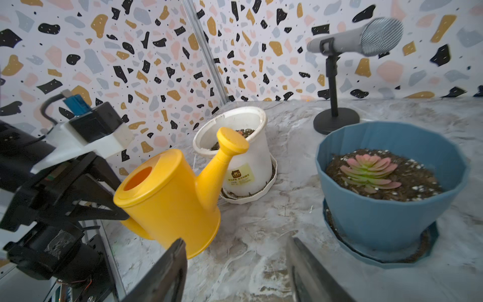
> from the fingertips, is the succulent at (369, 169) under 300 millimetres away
yep
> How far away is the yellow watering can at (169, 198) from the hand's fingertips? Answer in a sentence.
The straight-line distance between the gripper tips and the yellow watering can at (169, 198) is 127 millimetres.
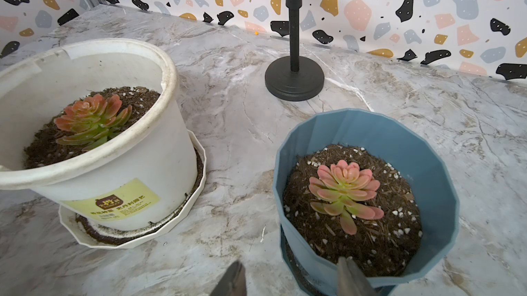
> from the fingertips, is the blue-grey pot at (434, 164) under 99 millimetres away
nope
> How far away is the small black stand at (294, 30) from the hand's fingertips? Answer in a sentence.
The straight-line distance between the gripper tips and the small black stand at (294, 30) is 340 millimetres.
